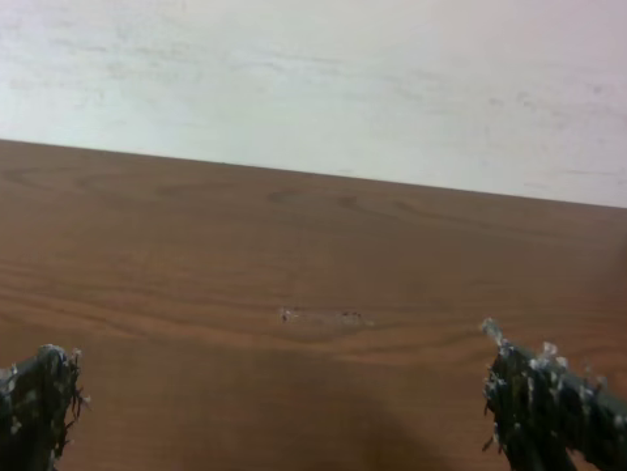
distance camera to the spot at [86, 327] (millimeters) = 307
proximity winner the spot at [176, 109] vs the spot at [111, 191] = spot at [111, 191]
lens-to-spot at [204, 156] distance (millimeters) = 602
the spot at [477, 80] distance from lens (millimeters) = 574
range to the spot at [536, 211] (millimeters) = 630
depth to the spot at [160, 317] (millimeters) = 330
